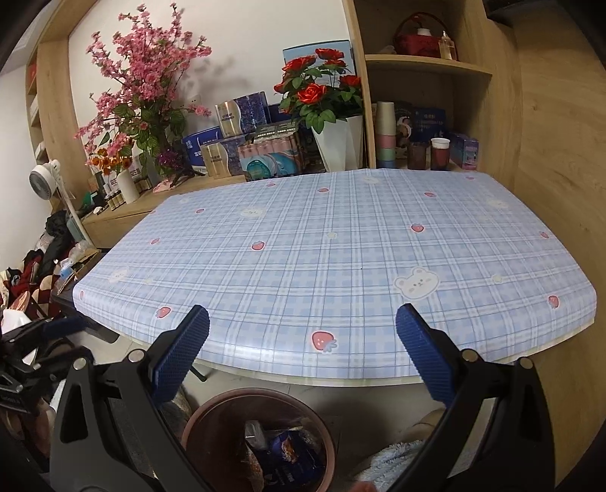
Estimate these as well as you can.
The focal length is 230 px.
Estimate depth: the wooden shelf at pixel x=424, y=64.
473 mm
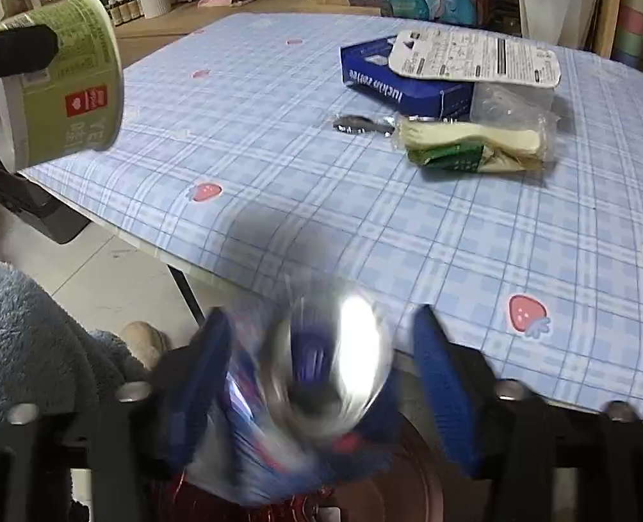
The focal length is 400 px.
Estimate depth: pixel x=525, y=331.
207 mm
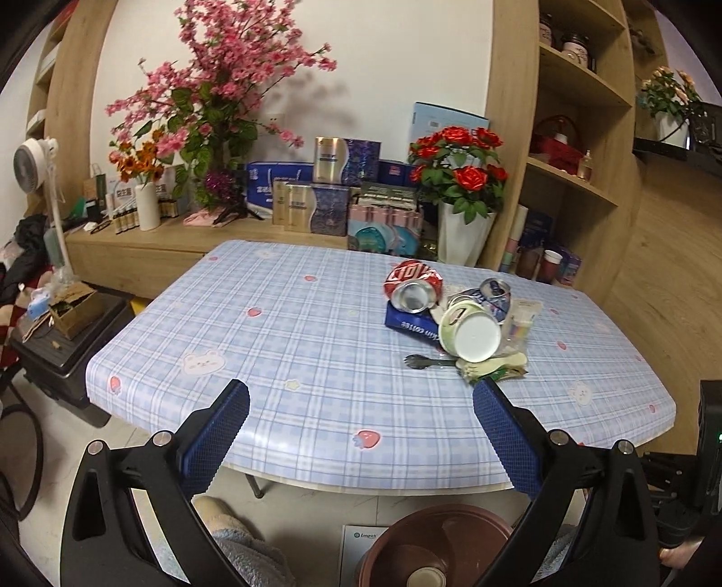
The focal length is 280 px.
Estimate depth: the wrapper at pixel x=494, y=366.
354 mm
